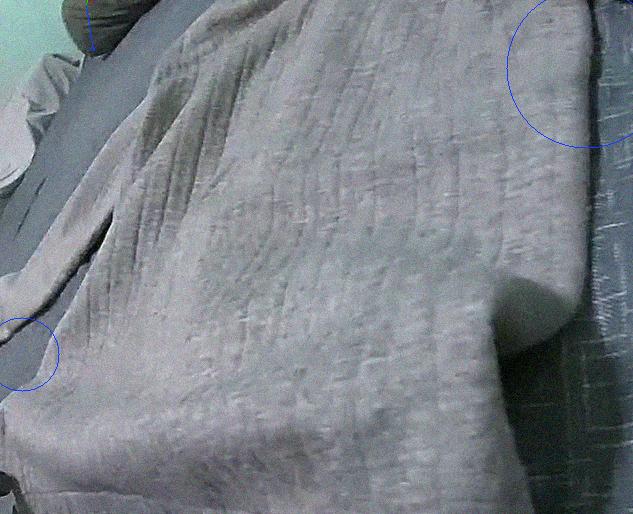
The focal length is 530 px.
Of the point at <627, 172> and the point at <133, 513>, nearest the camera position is the point at <627, 172>.
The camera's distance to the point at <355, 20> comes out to 34.1 cm.
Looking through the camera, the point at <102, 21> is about 116.8 cm away.
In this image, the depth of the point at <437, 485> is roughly 11.3 cm.
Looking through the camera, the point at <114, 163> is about 57.3 cm away.
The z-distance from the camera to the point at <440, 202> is 20.5 cm.
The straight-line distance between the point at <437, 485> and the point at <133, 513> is 21.9 cm.
